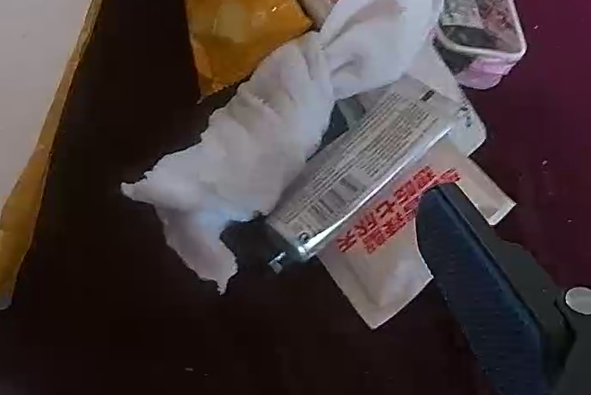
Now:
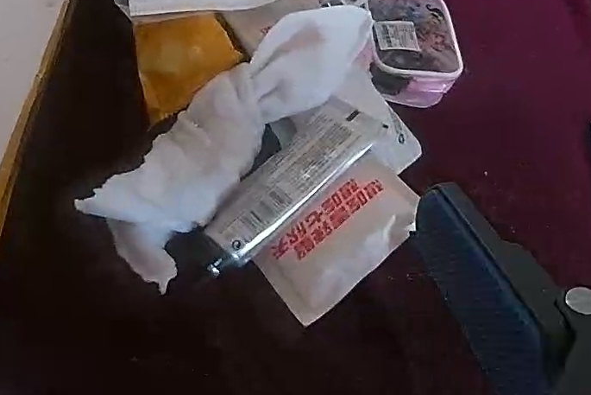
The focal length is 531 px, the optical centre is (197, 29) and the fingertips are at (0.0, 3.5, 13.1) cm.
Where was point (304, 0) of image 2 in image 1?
out of view
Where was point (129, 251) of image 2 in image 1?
[181, 243]
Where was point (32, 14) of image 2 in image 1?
out of view
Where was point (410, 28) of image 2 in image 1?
[471, 3]
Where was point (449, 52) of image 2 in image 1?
[511, 31]
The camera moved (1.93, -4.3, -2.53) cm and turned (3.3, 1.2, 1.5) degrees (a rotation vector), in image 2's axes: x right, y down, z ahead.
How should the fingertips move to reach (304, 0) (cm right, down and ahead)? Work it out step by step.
In image 1: out of view, so can't triangulate
Depth ≈ 31.5 cm
Right of the camera ≈ 6.5 cm
Down from the camera ≈ -1.7 cm
From the fingertips = (right, down, depth) - fingertips = (6.5, -1.7, 31.5) - (0.0, 3.5, 13.1) = (6.5, -5.2, 18.4) cm
Between the fingers? no
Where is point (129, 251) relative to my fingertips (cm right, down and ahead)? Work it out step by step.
In image 1: (181, 243)
Lens distortion: too large to triangulate
Depth ≈ 20.8 cm
Right of the camera ≈ -2.8 cm
Down from the camera ≈ 9.3 cm
From the fingertips = (right, down, depth) - fingertips = (-2.8, 9.3, 20.8) - (0.0, 3.5, 13.1) = (-2.8, 5.8, 7.7) cm
Between the fingers? no
